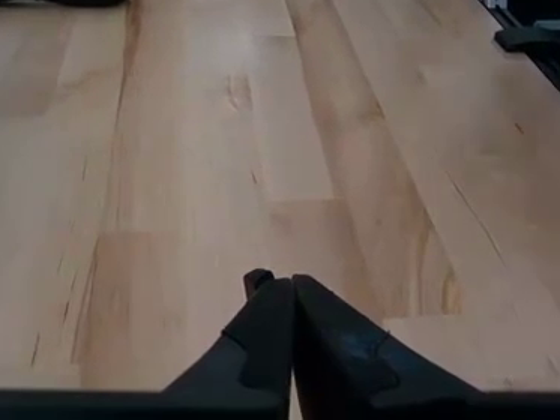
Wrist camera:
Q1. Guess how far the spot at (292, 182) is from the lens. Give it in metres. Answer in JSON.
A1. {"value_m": 0.295}

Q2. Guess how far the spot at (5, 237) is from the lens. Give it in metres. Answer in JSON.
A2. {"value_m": 0.246}

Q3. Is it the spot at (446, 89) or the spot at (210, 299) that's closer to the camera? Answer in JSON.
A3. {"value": "spot at (210, 299)"}

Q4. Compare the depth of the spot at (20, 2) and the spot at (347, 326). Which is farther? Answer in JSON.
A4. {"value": "spot at (20, 2)"}

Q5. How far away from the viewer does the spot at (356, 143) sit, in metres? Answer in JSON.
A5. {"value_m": 0.328}

